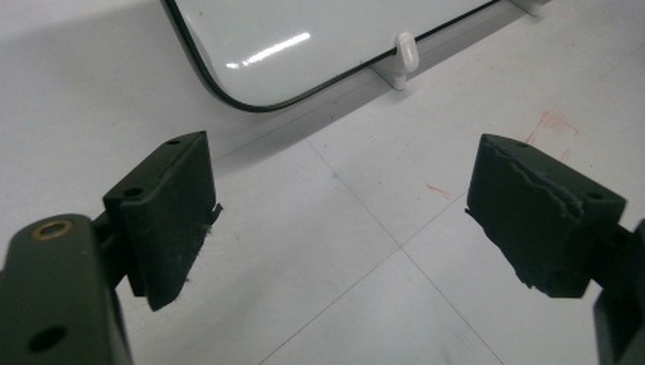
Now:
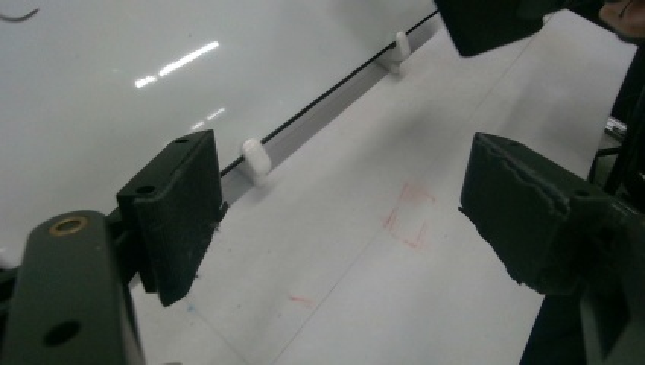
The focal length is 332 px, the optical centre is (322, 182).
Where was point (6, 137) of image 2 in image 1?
out of view
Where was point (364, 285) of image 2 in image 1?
hidden
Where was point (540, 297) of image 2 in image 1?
out of view
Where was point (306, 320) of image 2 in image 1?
[444, 208]
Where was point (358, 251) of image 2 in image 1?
hidden
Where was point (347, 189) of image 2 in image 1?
[484, 107]
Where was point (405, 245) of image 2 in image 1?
hidden
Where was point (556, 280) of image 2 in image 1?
on the gripper
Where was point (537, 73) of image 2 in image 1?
out of view
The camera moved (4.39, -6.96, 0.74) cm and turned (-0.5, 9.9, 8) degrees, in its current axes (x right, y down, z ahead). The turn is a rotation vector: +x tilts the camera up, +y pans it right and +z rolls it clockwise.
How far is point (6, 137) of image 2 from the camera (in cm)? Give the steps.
Same point in image 1: out of view, so can't triangulate
Estimated depth ≈ 12.0 cm
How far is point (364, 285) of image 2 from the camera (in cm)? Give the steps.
Same point in image 1: hidden, so can't triangulate
Estimated depth ≈ 19.5 cm
